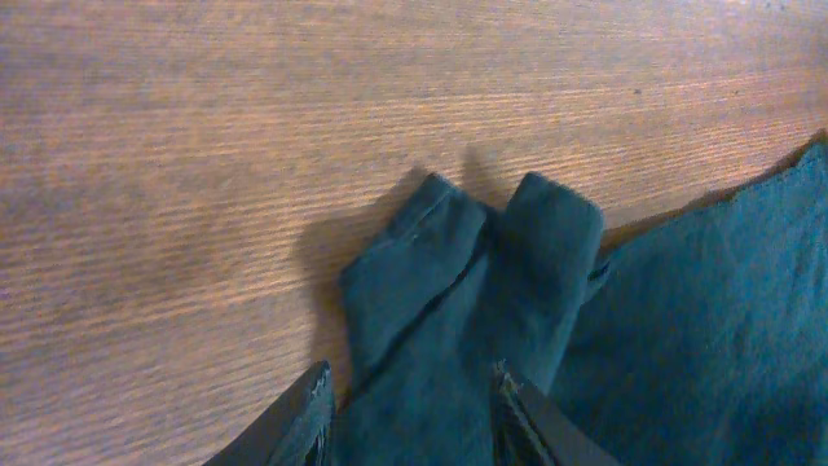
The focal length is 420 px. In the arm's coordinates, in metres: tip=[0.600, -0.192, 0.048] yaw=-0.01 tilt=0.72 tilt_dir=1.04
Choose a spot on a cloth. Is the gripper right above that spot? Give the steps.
Cloth: at (688, 377)
Spot straight below the gripper: (355, 356)
Offset right in the image ~ 0.170 m
Offset up in the image ~ -0.017 m
Image right, in the arm's axes = (cos(yaw), sin(yaw)) = (cos(-0.01), sin(-0.01)) = (1.000, -0.010)
Image up, in the arm's axes = (-sin(yaw), cos(yaw)) = (0.010, 1.000)
Move = offset right * image right + offset up * image up = 0.170 * (1.000, -0.010) + (-0.017) * (0.010, 1.000) = (0.170, -0.019) m
New position = tip + move = (0.600, -0.192) + (0.170, -0.019) = (0.770, -0.211) m
Length of the move = sqrt(0.170**2 + (-0.019)**2) = 0.171 m
Lined up (within 0.02 m)? 0.171 >= 0.02, so no
